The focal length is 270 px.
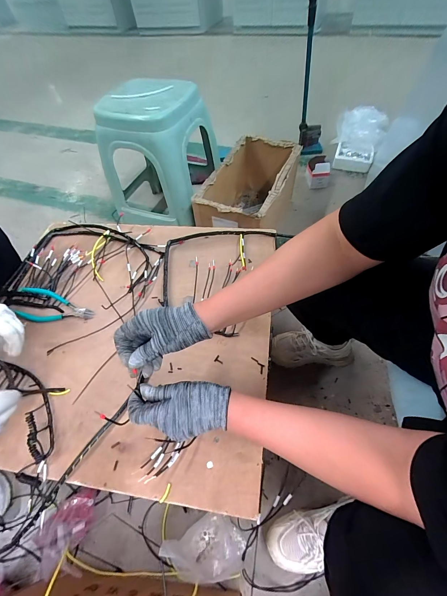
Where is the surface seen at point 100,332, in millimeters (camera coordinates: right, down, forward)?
(-256, 73, 565)

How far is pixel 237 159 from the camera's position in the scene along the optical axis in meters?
1.033

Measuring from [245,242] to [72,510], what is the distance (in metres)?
0.748

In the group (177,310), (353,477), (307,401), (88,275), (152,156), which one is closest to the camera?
(353,477)

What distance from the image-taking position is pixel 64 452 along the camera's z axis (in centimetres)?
45.3

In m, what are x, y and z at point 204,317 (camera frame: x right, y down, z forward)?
(-0.025, 0.026, 0.361)

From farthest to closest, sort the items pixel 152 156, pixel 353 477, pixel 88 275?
pixel 152 156 > pixel 88 275 > pixel 353 477

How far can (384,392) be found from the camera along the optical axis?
0.739 m

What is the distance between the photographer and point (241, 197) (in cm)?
120.9

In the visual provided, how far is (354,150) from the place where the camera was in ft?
4.387

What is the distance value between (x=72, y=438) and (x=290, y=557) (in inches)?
19.25

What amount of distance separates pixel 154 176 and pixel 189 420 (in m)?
1.204

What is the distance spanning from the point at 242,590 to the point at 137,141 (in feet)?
3.751

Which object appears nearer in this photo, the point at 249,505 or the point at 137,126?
the point at 249,505

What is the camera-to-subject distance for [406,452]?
0.901ft

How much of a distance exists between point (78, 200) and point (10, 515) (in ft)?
3.976

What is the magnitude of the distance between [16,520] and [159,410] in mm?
651

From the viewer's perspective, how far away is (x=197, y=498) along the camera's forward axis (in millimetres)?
399

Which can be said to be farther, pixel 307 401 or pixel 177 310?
pixel 307 401

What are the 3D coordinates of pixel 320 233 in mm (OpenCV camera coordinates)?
(130, -87, 366)

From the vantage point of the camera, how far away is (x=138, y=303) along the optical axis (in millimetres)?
605

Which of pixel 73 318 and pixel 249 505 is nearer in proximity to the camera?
pixel 249 505

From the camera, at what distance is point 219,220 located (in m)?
0.893
